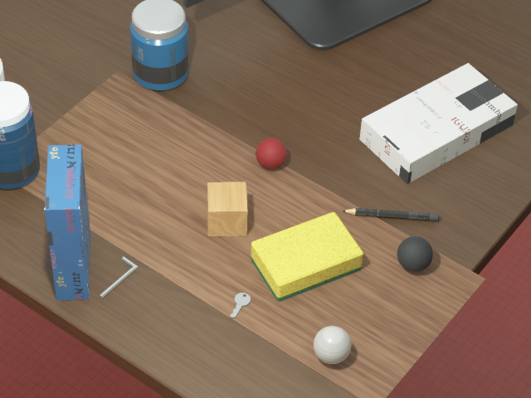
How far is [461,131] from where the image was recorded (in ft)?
6.004

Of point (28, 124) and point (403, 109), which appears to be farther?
point (403, 109)

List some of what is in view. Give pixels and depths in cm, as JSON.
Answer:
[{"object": "pencil", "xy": [393, 214], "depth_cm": 177.5}, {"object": "cube", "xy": [227, 209], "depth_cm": 172.1}]

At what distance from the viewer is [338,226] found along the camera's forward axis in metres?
1.727

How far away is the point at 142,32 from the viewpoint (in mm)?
1848

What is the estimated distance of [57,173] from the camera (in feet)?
5.241

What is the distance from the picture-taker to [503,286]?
106.81 inches

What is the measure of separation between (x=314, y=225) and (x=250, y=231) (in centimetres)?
8.5

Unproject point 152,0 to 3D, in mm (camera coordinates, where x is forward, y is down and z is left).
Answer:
(1881, -260, 148)

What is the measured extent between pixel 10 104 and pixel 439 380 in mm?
1135

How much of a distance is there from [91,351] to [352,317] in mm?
1009

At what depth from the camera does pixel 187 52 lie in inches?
74.78

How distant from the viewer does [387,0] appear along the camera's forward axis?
2042mm

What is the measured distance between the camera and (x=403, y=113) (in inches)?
72.80

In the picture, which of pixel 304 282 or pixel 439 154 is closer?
pixel 304 282

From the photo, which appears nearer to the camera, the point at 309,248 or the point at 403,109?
the point at 309,248

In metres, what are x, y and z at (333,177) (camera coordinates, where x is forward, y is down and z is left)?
(1.825, -0.027, -0.087)

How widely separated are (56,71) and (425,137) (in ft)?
1.668
